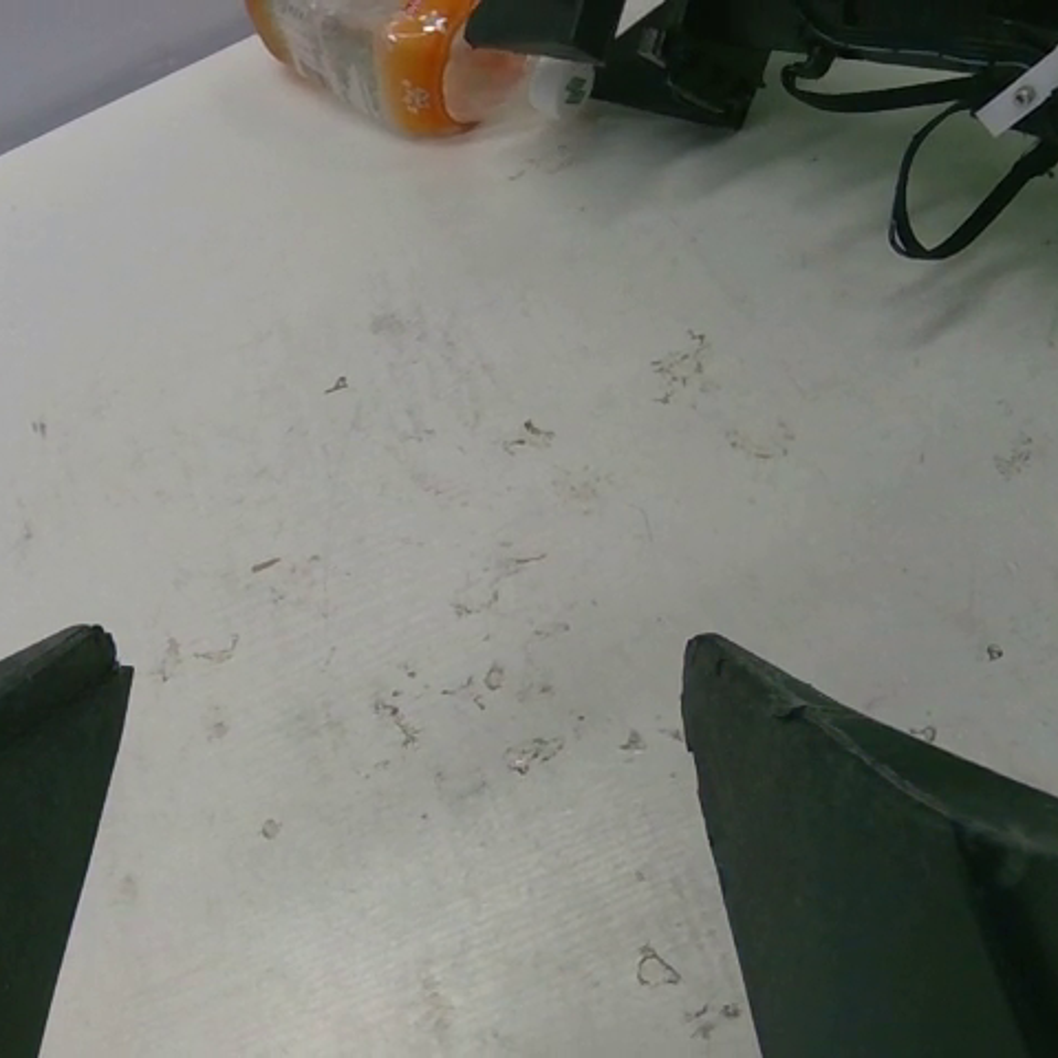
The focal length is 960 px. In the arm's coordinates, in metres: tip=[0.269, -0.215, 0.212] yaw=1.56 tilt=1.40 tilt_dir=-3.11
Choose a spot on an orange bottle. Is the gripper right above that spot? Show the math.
Orange bottle: pixel (378, 49)
Going straight down, the gripper lands at: (548, 873)
Offset right in the picture ≈ -0.060 m
Offset up in the picture ≈ 0.379 m
Picture right, in the arm's axes = (cos(yaw), sin(yaw)) = (cos(1.56), sin(1.56)) = (0.011, 1.000)
Picture up, in the arm's axes = (-sin(yaw), cos(yaw)) = (-1.000, 0.011)
Move = offset right · picture right + offset up · picture up = -0.060 · (0.011, 1.000) + 0.379 · (-1.000, 0.011) = (-0.380, -0.056) m
New position = tip + move = (0.269, -0.215) + (-0.380, -0.056) = (-0.111, -0.271) m
Length of the move = √((-0.380)² + (-0.056)²) = 0.384 m
Lined up (within 0.02 m)? 0.384 ≥ 0.02, so no
